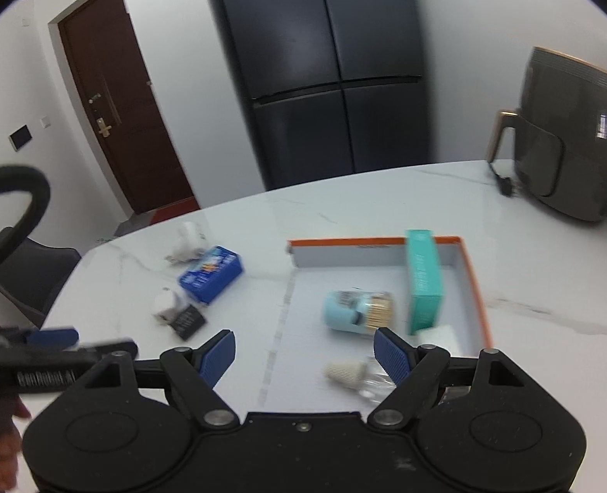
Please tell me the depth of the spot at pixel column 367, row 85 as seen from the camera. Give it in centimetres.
114.8 centimetres

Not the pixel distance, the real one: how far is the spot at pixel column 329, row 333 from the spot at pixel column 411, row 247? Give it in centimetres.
13.4 centimetres

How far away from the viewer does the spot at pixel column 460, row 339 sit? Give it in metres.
0.277 metres

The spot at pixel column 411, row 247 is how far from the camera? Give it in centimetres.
30.2 centimetres

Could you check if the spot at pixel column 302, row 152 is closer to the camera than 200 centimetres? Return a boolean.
true

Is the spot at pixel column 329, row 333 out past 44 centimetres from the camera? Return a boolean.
false

